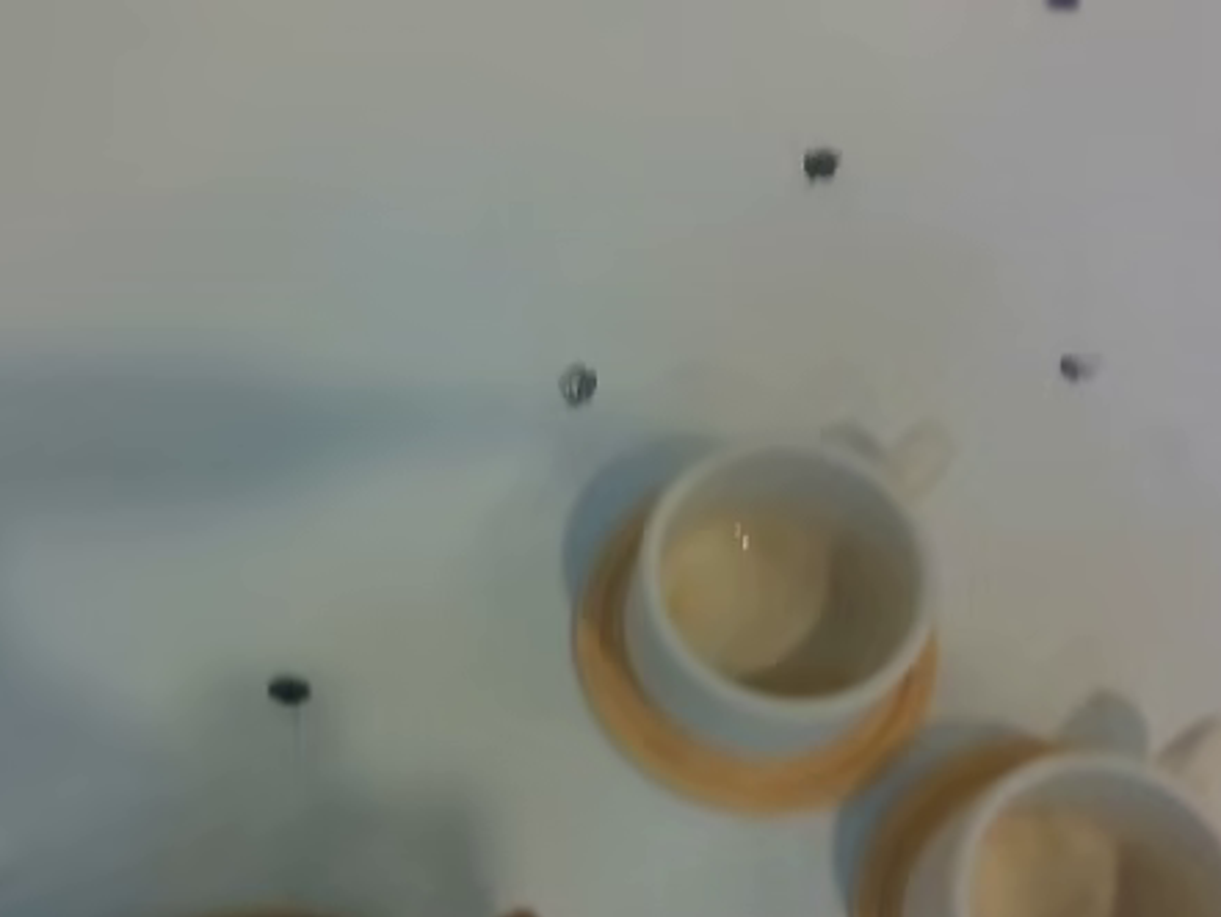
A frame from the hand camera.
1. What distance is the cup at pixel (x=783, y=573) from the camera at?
Close to 34.3 centimetres.
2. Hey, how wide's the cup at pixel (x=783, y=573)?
Somewhere near 5.4 centimetres.
